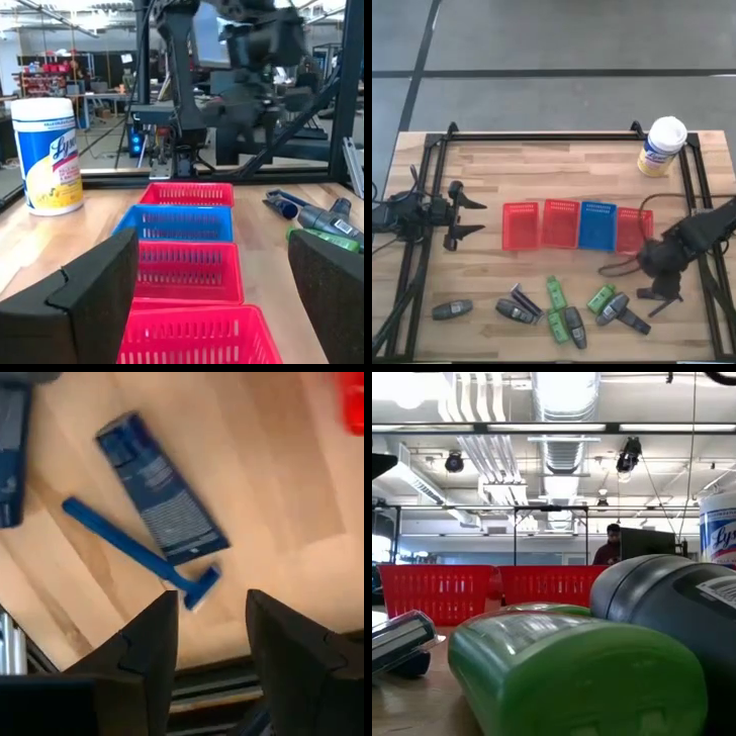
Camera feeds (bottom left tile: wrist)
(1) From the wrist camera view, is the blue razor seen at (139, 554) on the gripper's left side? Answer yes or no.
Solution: Yes
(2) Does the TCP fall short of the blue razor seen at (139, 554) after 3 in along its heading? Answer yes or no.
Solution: Yes
